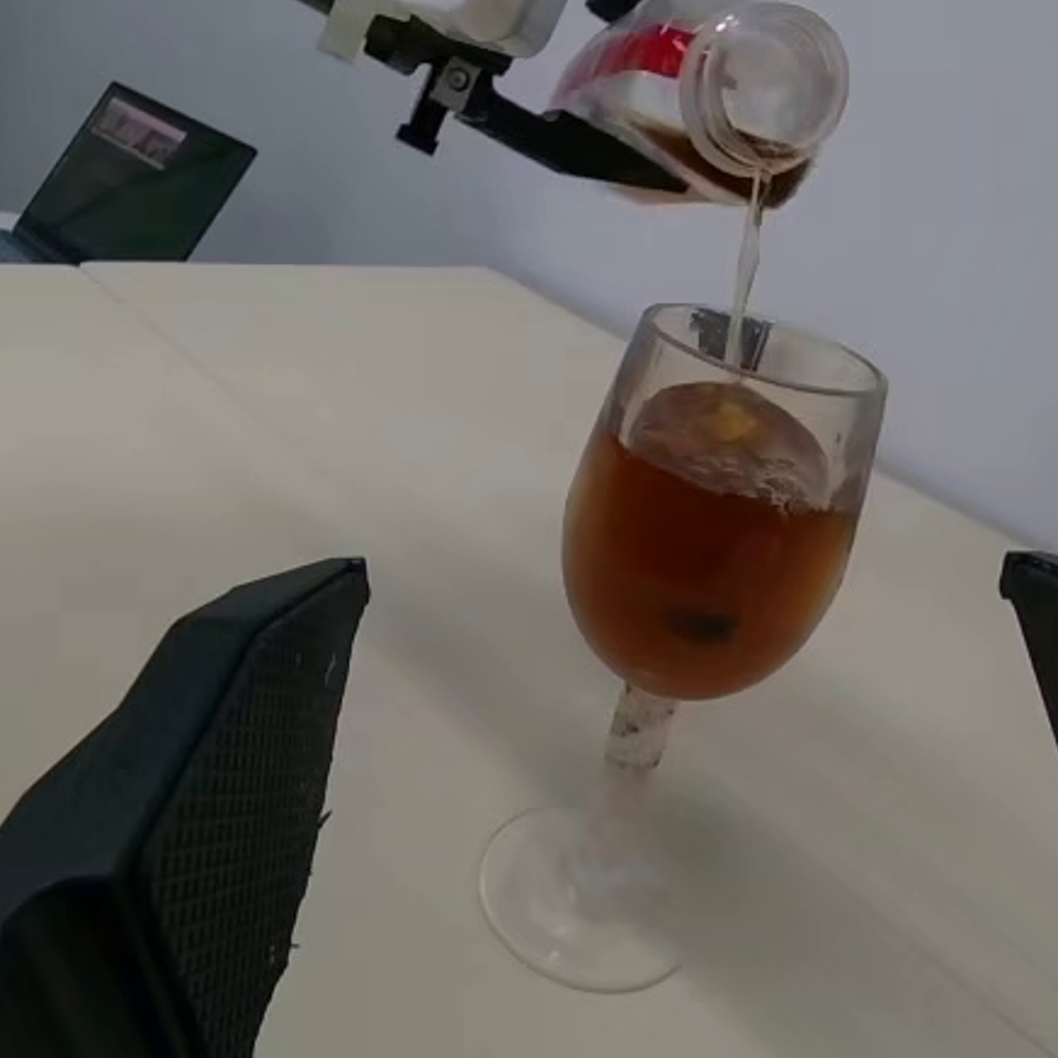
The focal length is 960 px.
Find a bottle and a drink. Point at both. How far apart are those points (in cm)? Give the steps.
Bottle: pixel (719, 83), depth ≈ 21.5 cm
Drink: pixel (709, 552), depth ≈ 20.8 cm
Gap in the image plane ≈ 10.6 cm
Depth gap = 21.5 - 20.8 = 0.7 cm
Distance = sqrt(gap in the image plane^2 + depth gap^2) = sqrt(10.6^2 + 0.7^2) = 10.6 cm
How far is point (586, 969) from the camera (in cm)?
26.8
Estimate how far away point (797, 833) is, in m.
0.34
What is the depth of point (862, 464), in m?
0.22
